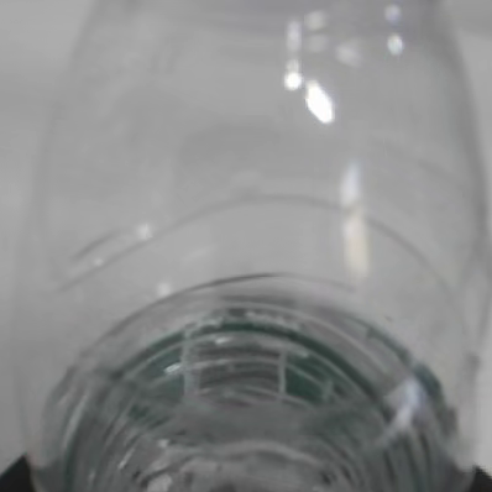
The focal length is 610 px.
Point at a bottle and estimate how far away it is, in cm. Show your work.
Location: (256, 268)
Edges: (17, 296), (491, 296)
Size in the image = 491 - 17 = 474 px
Real size ≈ 18.0 cm
Depth = focal length * real size / size in the image = 610 * 18.0 / 474 = 23.2 cm
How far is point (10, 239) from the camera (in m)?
0.250
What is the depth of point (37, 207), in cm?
27.4
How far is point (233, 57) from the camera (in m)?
0.406
